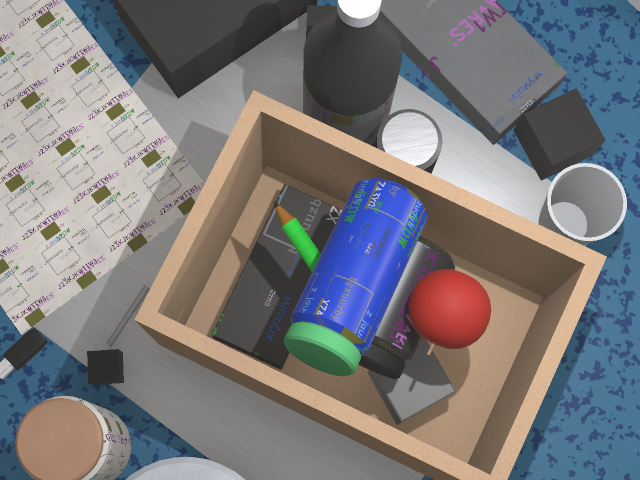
<question>What is the distance between the camera and the jar at pixel column 72, row 441?</question>
<answer>93.2 centimeters.</answer>
<question>Find the distance between the plug at pixel column 22, row 352 and the camera.</question>
<answer>108.5 centimeters.</answer>
<question>Give the depth of the block at pixel column 105, row 367 relative to the camera.</question>
<answer>106.8 centimeters.</answer>
<question>If you measured straight from the surface at column 213, row 112 to the plug at pixel column 22, row 352 with a ruler, what would you get?</question>
<answer>27.5 centimeters.</answer>
